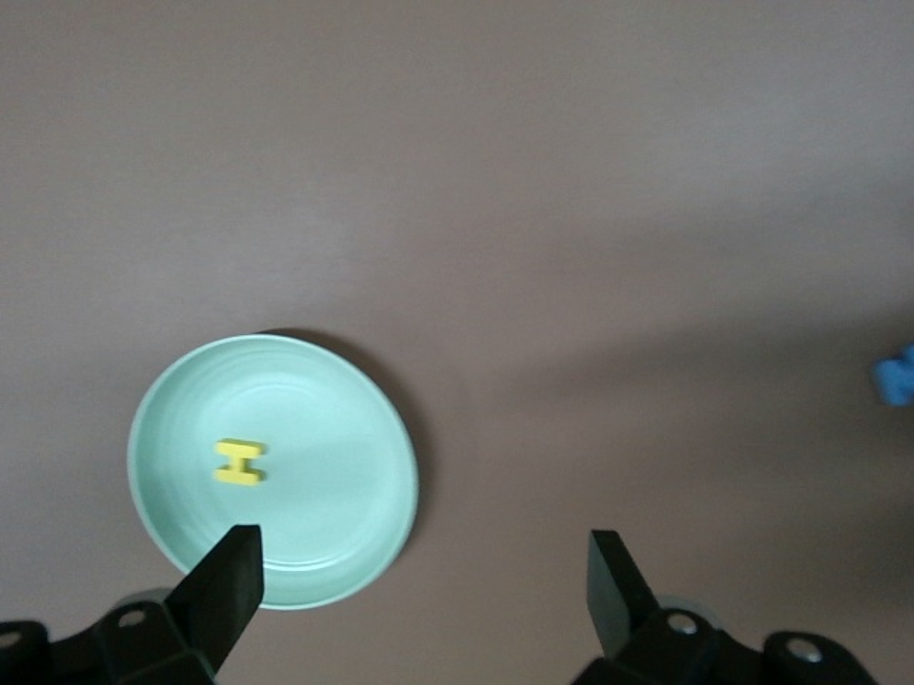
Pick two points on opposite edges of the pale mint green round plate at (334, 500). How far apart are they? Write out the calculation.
True span: about 20.1 cm
Opposite edges: (138, 409), (410, 528)
Span in the image = sqrt((410 - 138)^2 + (528 - 409)^2) = 297 px
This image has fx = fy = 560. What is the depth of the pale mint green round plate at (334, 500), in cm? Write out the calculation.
Distance = focal length * true span / span in the image = 560 * 20.1 / 297 = 37.9 cm
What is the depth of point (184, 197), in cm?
36.9
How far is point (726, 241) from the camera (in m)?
0.35
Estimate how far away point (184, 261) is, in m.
0.38
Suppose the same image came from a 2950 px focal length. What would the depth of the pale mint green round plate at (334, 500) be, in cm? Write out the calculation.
Distance = focal length * true span / span in the image = 2950 * 20.1 / 297 = 199.6 cm
